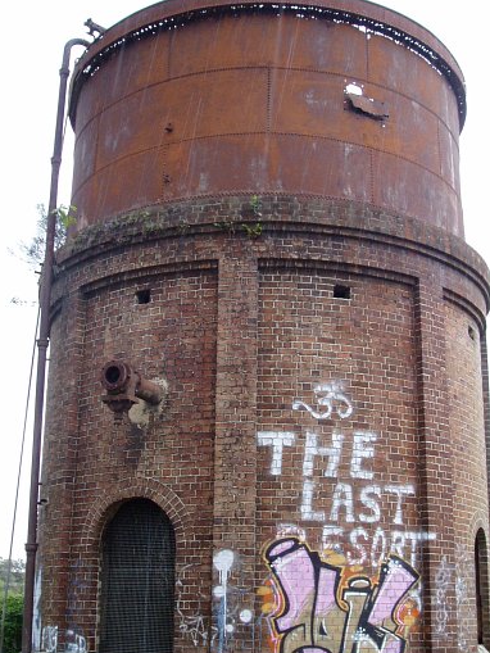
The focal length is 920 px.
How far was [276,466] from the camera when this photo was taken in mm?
10529

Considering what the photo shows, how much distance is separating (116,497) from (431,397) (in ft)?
13.5

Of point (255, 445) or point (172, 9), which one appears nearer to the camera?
point (255, 445)

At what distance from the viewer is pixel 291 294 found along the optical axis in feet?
36.8

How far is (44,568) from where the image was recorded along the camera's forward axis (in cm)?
1167

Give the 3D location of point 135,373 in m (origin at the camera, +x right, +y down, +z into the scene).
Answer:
(-1.26, 0.55, 10.56)

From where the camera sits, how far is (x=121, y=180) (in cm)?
1263

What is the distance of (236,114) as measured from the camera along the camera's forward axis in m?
12.0

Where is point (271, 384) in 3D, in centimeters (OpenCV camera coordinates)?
(31, 68, 1083)

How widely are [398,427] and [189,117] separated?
490 centimetres

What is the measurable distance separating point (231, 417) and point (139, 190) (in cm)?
358

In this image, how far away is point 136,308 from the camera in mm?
11787

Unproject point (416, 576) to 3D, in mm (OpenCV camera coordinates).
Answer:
(2018, 2947, 10712)

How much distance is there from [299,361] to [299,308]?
0.67 meters

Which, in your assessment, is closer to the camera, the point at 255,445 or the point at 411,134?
the point at 255,445

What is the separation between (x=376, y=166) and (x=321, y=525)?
15.9 feet

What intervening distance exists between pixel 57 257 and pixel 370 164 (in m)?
4.49

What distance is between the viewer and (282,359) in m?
10.9

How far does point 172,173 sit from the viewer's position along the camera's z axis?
12101 mm

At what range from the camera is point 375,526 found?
10617mm
